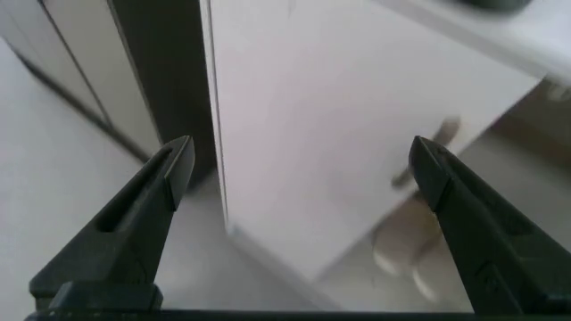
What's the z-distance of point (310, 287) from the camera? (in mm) 686 millimeters
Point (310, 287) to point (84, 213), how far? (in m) 0.674 meters
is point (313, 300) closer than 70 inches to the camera yes
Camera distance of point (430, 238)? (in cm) 51.8 centimeters
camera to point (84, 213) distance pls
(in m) 0.836 meters
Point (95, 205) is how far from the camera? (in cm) 85.2 centimeters
